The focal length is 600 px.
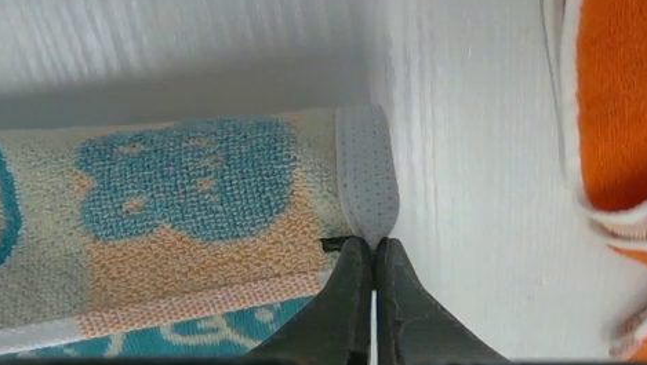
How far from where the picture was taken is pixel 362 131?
0.16 meters

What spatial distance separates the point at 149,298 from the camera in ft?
0.53

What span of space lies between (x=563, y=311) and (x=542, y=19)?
12.4 cm

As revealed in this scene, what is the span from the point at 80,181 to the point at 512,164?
0.468ft

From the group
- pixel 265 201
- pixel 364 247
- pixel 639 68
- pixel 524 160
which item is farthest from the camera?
pixel 524 160

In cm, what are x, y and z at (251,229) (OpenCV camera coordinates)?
(-1.8, 1.2, 16.0)

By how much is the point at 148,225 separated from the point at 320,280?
5.0 centimetres

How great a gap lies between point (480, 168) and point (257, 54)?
3.48 inches

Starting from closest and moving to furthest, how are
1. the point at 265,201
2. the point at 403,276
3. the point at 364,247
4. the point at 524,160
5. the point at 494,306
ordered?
the point at 403,276 < the point at 364,247 < the point at 265,201 < the point at 524,160 < the point at 494,306

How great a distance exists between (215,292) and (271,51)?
0.08 metres

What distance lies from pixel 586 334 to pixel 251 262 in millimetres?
166

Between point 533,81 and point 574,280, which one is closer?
point 533,81

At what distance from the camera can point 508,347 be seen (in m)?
0.25

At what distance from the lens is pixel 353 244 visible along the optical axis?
135mm

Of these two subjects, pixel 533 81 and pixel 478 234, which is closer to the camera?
pixel 533 81

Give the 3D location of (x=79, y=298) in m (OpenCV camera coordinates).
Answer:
(-0.065, 0.031, 0.165)

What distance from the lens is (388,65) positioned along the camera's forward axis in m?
0.20

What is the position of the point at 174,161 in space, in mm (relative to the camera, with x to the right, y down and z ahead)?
(-41, -6, 172)

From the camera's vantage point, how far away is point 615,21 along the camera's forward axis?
0.594ft

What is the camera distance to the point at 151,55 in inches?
7.65

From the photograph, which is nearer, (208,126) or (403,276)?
(403,276)

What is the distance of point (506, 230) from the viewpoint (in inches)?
8.85

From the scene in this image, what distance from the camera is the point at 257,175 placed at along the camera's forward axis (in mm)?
163
